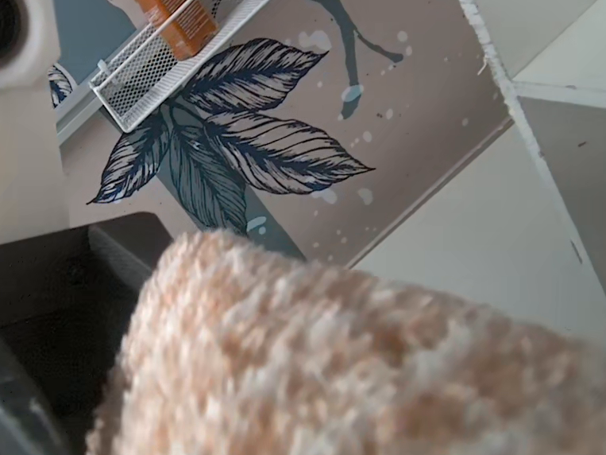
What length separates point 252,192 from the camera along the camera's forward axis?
0.709m

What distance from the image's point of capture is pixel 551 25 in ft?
1.158

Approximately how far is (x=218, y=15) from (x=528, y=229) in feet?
1.239

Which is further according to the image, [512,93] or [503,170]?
[503,170]

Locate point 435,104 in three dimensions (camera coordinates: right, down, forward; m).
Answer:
(0.156, -0.147, 0.773)

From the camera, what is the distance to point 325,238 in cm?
77.7

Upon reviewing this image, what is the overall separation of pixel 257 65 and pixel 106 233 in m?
0.549

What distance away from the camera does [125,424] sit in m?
0.072

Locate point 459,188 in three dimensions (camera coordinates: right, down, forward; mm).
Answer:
(175, -44, 734)

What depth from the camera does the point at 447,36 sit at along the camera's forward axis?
2.444 feet

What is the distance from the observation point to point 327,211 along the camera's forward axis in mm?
764

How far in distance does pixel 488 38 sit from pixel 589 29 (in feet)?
0.184

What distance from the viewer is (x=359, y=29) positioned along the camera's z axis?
0.693 meters

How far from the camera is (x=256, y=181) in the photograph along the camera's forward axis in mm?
707

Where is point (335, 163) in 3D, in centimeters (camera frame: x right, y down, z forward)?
(3.3, -7.8, 74.3)

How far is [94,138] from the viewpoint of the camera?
0.600 meters

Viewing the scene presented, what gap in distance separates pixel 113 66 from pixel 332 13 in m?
0.272

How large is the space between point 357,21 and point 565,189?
37.1 cm

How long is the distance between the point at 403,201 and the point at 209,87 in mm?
316
